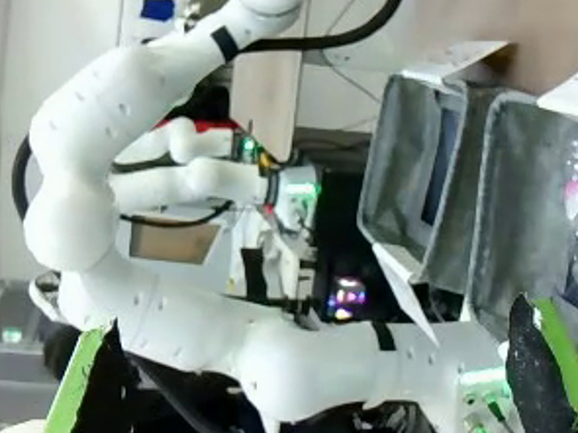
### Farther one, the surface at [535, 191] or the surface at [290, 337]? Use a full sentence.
For the surface at [535, 191] versus the surface at [290, 337], the deeper object is the surface at [290, 337].

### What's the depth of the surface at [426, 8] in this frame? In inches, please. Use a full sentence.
In this image, the depth of the surface at [426, 8] is roughly 38.3in.

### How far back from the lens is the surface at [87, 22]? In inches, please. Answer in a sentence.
The distance between the camera and the surface at [87, 22] comes out to 209.3in.

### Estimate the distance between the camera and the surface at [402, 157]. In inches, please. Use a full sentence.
In camera coordinates, the surface at [402, 157] has a depth of 36.6in.

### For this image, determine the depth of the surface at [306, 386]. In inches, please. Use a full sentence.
The distance between the lens and the surface at [306, 386] is 34.5in.

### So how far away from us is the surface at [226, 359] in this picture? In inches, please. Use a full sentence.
The distance between the lens and the surface at [226, 359] is 35.6in.

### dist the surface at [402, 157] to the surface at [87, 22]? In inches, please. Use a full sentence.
The vector from the surface at [402, 157] to the surface at [87, 22] has a length of 194.4in.

